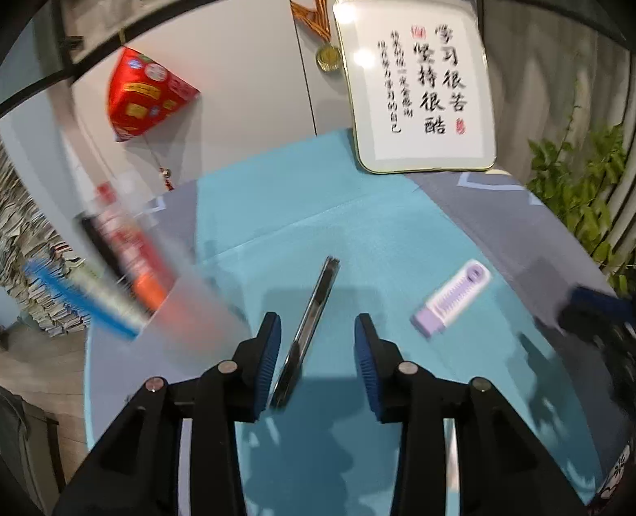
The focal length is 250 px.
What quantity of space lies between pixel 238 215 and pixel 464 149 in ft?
0.944

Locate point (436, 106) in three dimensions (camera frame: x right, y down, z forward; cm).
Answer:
(14.1, -18.2, 23.4)

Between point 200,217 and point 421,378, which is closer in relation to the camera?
point 421,378

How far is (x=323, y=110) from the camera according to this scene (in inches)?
20.44

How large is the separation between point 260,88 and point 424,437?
587mm

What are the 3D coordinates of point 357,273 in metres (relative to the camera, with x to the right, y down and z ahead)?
(0.033, 0.012, 0.202)

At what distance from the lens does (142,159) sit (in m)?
0.455

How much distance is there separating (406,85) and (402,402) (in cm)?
30.4

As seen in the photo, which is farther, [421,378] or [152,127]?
[152,127]

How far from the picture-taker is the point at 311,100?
49.3 cm

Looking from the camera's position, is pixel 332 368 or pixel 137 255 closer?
pixel 137 255

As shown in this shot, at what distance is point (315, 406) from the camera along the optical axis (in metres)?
0.142

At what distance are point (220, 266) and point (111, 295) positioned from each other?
12.3cm

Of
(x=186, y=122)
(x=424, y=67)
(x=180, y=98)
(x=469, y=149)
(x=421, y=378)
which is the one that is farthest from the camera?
(x=186, y=122)

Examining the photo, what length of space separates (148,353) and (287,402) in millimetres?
95

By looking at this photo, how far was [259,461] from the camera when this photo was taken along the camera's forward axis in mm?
120

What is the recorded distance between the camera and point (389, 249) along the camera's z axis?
0.212 metres

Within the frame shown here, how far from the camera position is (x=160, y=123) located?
1.356 feet

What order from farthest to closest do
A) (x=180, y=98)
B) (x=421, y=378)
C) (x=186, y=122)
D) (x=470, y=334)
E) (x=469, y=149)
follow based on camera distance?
(x=186, y=122)
(x=180, y=98)
(x=469, y=149)
(x=470, y=334)
(x=421, y=378)

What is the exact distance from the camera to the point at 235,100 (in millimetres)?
442

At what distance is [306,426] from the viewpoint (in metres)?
0.134

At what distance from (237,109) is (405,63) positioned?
0.384 m

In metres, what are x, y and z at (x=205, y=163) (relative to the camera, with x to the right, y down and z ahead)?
(-0.270, -0.227, 0.530)
